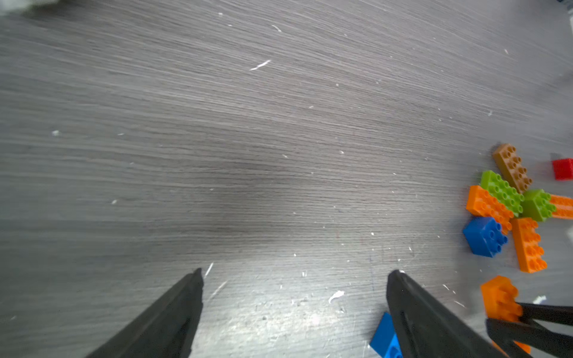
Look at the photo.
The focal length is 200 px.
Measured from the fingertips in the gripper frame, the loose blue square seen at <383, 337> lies eight centimetres to the right, twelve centimetres down and four centimetres forward.
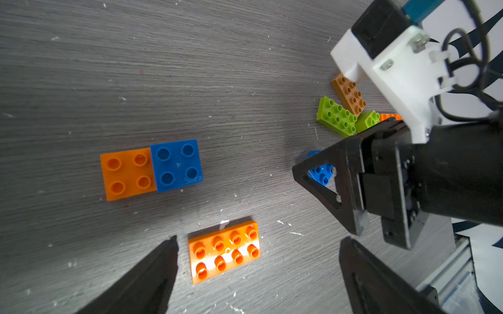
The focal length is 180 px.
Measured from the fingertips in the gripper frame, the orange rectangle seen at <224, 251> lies three centimetres to the left, six centimetres down and four centimetres forward.
